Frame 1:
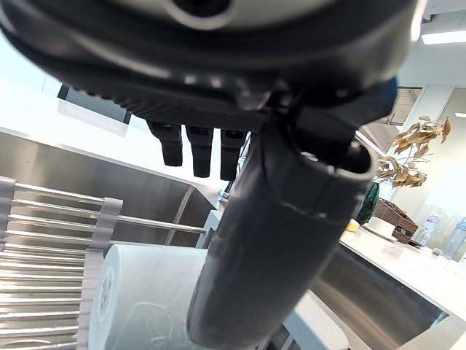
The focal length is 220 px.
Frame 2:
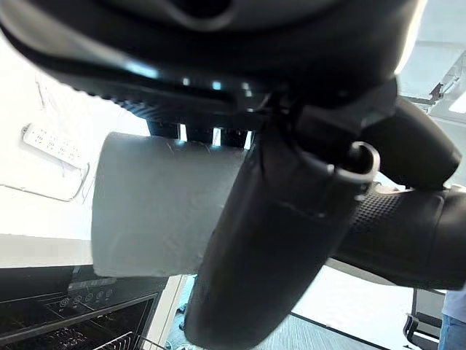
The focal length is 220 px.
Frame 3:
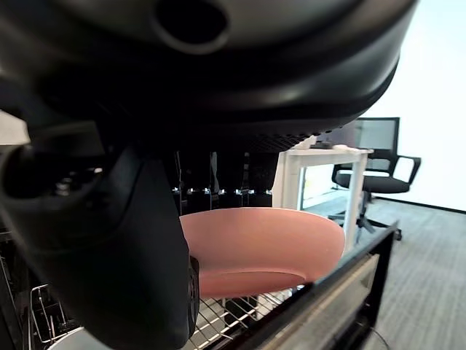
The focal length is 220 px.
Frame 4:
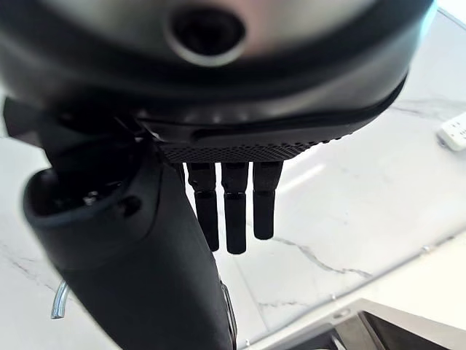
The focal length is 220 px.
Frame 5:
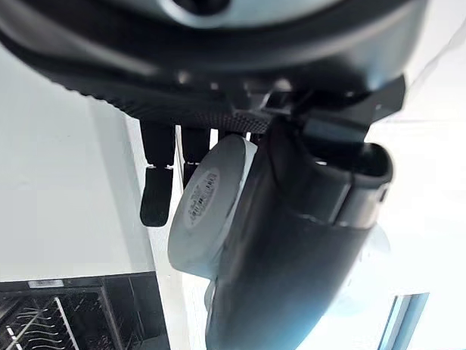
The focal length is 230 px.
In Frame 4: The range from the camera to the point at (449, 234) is 44.2 cm.
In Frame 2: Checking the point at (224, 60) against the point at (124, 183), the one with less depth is the point at (224, 60).
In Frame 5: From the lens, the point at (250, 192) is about 6.5 cm away.
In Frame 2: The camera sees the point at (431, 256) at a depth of 10.6 cm.
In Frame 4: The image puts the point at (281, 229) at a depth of 53.9 cm.
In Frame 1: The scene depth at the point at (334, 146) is 6.0 cm.
